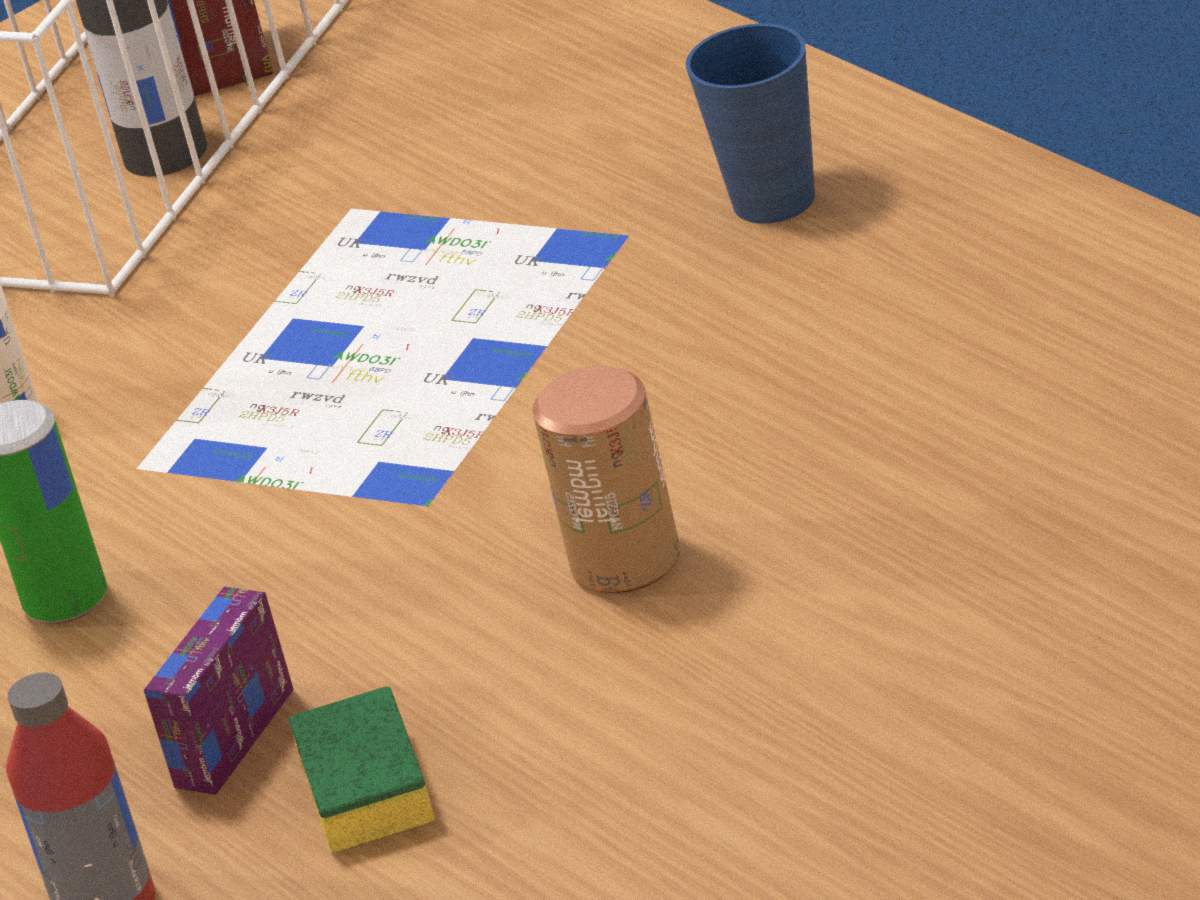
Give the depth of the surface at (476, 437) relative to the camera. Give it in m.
2.78 m
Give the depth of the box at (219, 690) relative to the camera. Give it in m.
2.53 m
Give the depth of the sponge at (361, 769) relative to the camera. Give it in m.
2.49 m
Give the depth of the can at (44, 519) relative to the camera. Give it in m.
2.66 m
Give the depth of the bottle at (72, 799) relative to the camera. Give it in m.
2.41 m
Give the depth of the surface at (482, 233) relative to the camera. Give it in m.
2.98 m
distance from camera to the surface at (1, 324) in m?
2.84 m
